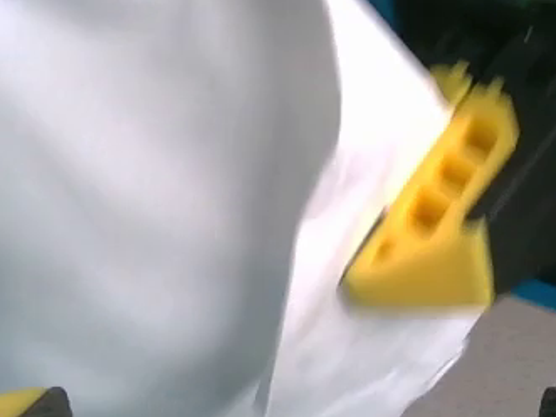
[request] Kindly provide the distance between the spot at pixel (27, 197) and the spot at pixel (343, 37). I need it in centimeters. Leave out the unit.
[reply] 6.5
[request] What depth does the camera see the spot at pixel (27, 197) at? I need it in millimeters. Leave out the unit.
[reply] 122
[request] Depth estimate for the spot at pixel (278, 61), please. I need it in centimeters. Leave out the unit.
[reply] 11.5
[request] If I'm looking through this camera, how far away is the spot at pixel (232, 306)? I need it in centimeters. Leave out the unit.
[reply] 14.8
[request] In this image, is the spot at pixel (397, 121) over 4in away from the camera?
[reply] Yes.
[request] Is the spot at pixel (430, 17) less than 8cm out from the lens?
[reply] No.
